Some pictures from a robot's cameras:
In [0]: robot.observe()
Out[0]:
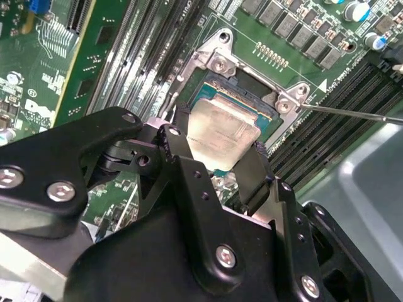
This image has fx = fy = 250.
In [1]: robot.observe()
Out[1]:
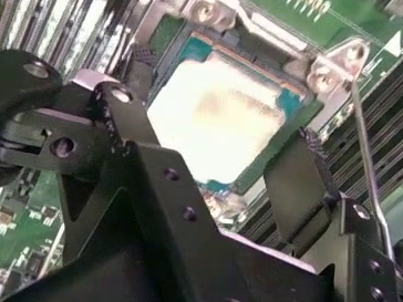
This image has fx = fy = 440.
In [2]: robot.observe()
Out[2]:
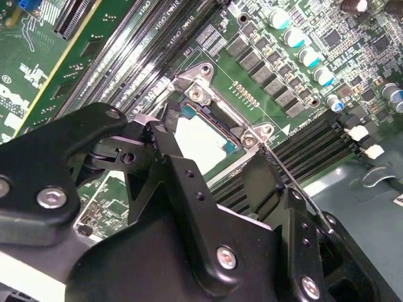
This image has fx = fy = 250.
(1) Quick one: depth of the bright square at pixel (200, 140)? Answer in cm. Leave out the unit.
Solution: 16.1
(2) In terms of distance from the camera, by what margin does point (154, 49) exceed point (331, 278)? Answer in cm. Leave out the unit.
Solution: 4.2
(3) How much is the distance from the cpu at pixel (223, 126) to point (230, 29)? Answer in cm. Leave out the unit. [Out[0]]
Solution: 5.1
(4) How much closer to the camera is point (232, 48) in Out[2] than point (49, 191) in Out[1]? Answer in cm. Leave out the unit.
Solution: 5.6
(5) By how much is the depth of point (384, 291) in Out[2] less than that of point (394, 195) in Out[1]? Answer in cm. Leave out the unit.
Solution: 10.0
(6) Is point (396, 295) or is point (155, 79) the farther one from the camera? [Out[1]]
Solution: point (155, 79)
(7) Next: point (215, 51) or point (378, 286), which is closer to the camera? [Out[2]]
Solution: point (378, 286)
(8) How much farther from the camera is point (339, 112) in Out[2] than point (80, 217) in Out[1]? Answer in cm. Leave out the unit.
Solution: 4.8
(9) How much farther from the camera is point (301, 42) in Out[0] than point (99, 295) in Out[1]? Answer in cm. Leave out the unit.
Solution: 6.4
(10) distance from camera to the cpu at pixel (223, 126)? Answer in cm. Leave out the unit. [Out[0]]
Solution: 14.2
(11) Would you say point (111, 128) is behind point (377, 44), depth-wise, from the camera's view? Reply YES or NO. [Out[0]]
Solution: NO
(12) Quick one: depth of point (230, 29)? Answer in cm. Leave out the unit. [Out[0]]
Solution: 13.0
